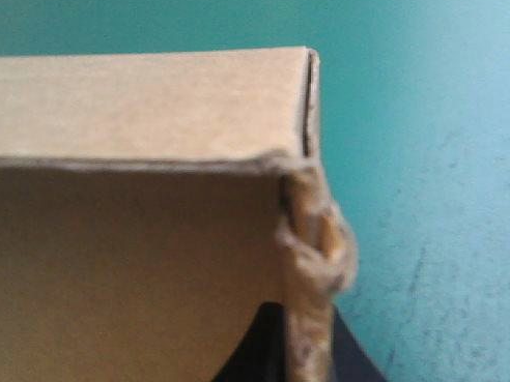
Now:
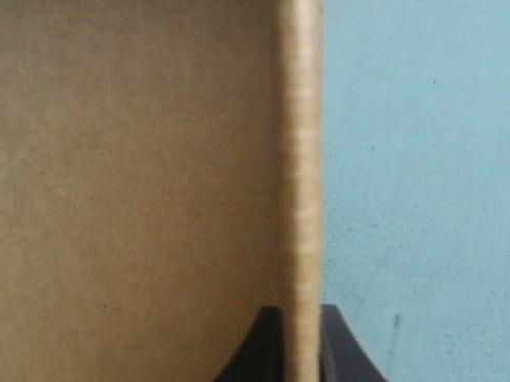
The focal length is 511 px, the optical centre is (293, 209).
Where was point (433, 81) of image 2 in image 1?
out of view
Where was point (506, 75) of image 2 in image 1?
out of view
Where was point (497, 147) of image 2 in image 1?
out of view
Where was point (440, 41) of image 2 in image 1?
out of view
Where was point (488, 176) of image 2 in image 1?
out of view
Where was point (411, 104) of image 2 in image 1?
out of view
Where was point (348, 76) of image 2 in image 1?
out of view
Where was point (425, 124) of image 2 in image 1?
out of view
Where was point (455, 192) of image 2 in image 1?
out of view
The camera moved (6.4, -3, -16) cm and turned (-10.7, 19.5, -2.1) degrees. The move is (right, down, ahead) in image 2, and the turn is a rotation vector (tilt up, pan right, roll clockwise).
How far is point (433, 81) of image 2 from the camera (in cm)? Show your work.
Match in image 1: out of view, so can't triangulate
Depth by eye ~ 45.4 cm
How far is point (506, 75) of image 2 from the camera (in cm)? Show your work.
Match in image 1: out of view, so can't triangulate
Depth by eye ~ 45.8 cm
